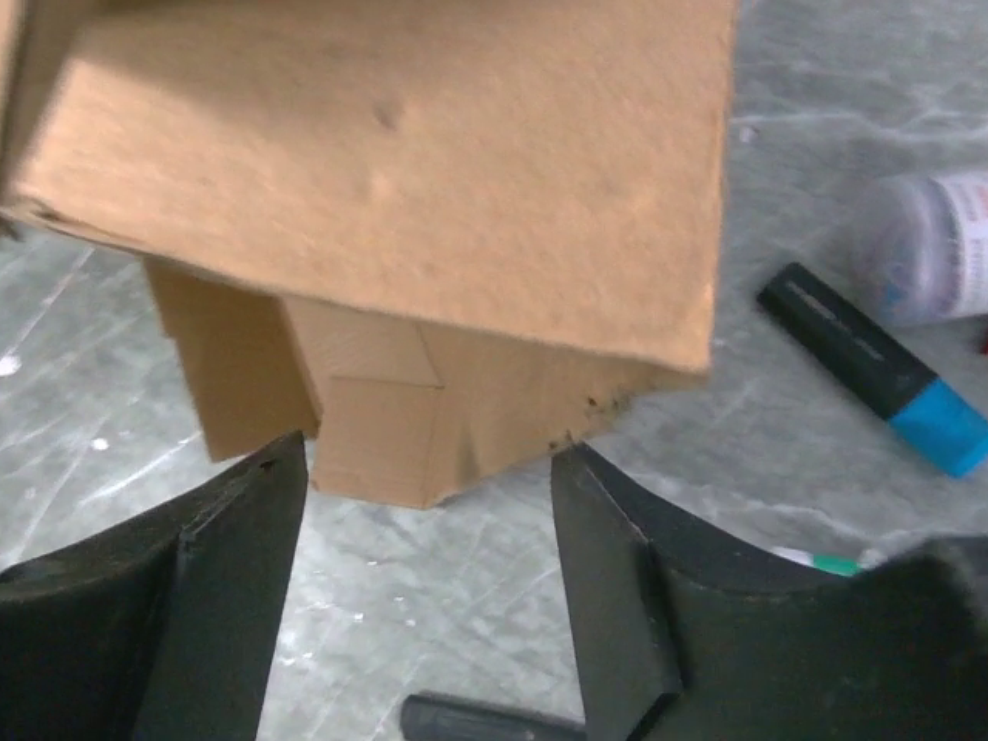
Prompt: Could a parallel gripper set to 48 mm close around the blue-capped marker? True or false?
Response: true

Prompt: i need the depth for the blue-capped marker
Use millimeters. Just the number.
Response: 265

